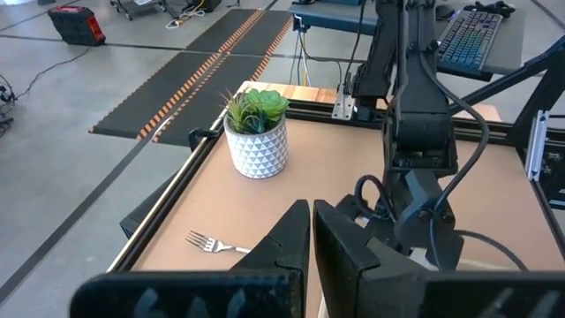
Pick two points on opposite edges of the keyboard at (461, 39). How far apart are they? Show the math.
Actual span ≈ 20.0 cm
Edge pixels: (443, 33), (489, 49)
Apparent span = sqrt((489 - 443)^2 + (49 - 33)^2) = 49 px
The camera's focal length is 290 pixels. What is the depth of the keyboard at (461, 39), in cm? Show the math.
Depth = focal length * actual span / apparent span = 290 * 20.0 / 49 = 118.4 cm
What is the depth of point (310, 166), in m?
0.748
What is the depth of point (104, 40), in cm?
380.8
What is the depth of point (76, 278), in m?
1.488
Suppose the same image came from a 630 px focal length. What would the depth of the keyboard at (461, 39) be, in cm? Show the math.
Depth = focal length * actual span / apparent span = 630 * 20.0 / 49 = 257.1 cm
